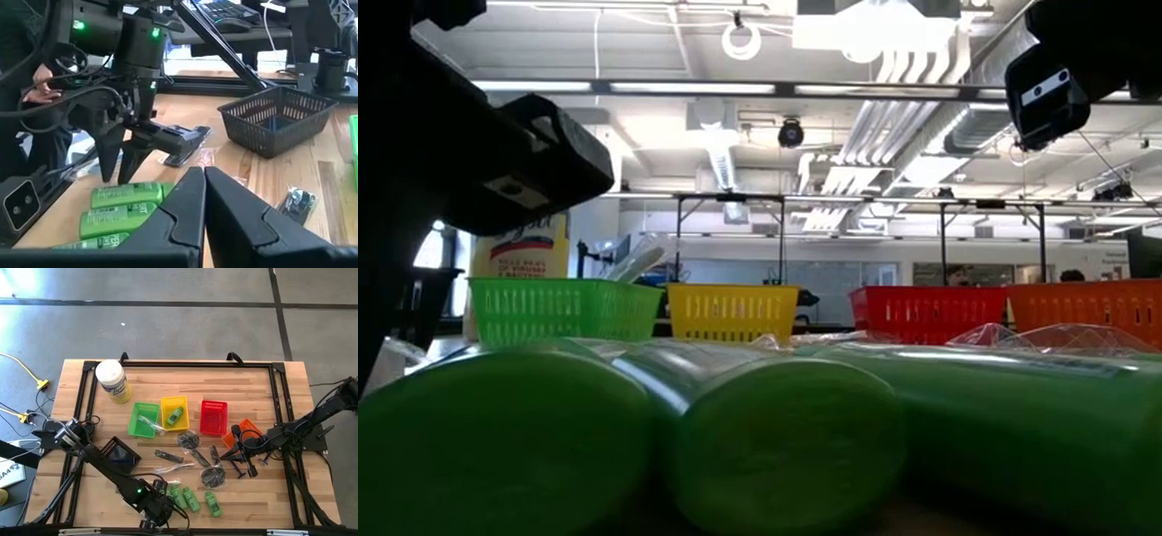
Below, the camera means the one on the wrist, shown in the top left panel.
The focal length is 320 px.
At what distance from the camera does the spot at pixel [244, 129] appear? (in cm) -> Close to 47.5 centimetres.
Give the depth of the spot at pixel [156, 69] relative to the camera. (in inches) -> I'd estimate 14.6 inches.
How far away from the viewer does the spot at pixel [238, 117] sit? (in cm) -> The depth is 47.6 centimetres.
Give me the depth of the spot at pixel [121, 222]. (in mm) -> It's about 326 millimetres away.
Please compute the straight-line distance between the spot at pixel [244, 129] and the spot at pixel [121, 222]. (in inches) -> It's about 9.2 inches.
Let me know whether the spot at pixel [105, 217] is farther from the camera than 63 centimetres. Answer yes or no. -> No
